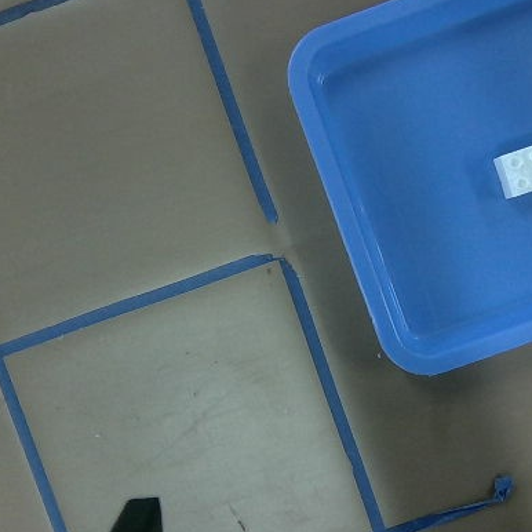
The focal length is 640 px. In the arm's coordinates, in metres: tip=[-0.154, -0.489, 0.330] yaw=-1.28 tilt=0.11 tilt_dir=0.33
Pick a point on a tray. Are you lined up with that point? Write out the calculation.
Tray: pixel (432, 258)
Going straight down, the gripper lands at: (332, 344)
Offset right in the image ≈ 0.078 m
Offset up in the image ≈ 0.066 m
Image right, in the arm's axes = (cos(yaw), sin(yaw)) = (cos(-1.28), sin(-1.28)) = (0.287, -0.958)
Image up, in the arm's axes = (-sin(yaw), cos(yaw)) = (0.958, 0.287)
Move = offset right × image right + offset up × image up = 0.078 × (0.287, -0.958) + 0.066 × (0.958, 0.287) = (0.086, -0.056) m
New position = tip + move = (-0.154, -0.489) + (0.086, -0.056) = (-0.068, -0.545) m
Length of the move = √(0.086² + (-0.056)²) = 0.103 m
Lined up (within 0.02 m)? 0.103 ≥ 0.02, so no
